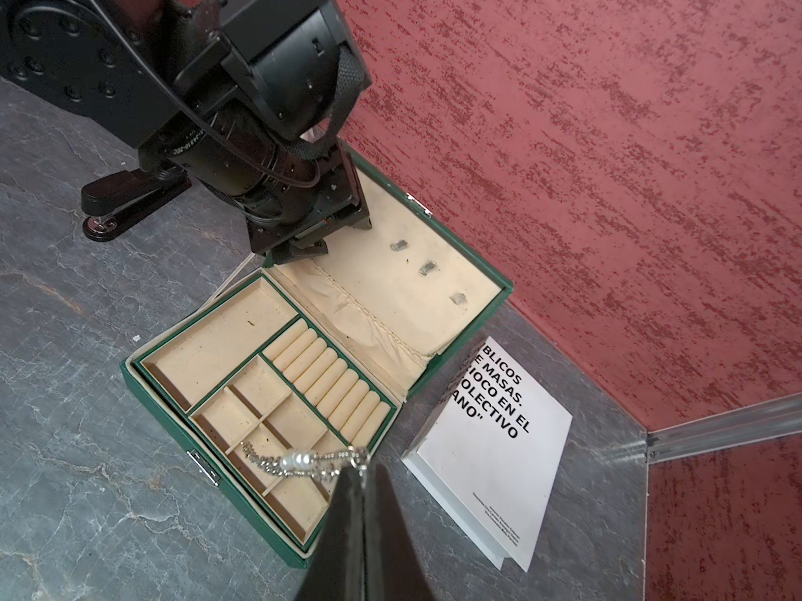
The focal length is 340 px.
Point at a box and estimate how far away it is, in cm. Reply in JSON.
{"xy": [295, 363], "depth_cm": 37.1}
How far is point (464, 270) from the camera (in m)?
0.34
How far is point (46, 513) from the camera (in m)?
0.28
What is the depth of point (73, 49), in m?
0.14
